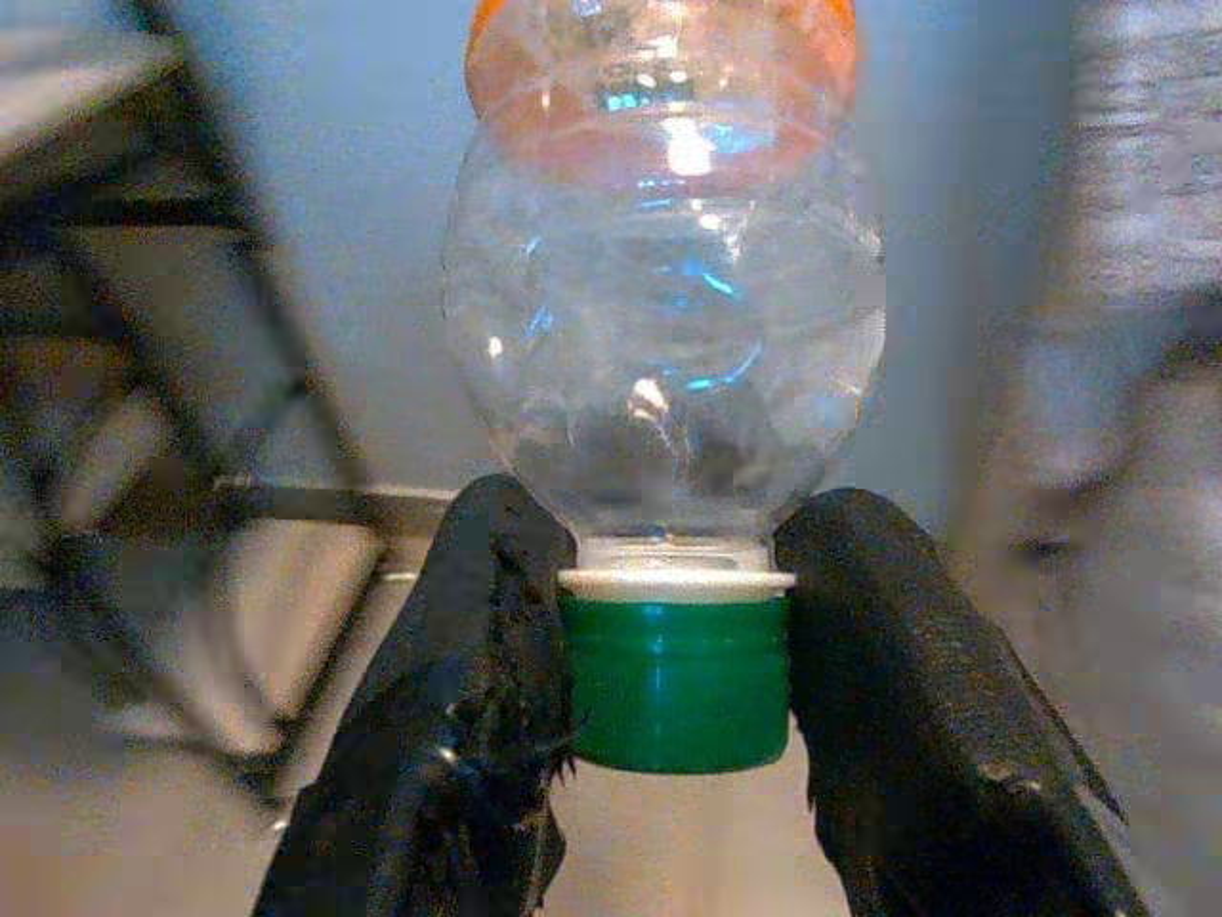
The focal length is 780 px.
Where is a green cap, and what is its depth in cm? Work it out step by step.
Location: (680, 686)
Edges: (575, 684), (787, 684)
Apparent span = 787 - 575 = 212 px
Real span ≈ 2.2 cm
Distance from the camera = focal length × real span / apparent span = 780 × 2.2 / 212 = 8.1 cm
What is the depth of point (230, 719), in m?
0.84
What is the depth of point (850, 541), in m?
0.08
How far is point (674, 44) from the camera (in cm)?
7.9
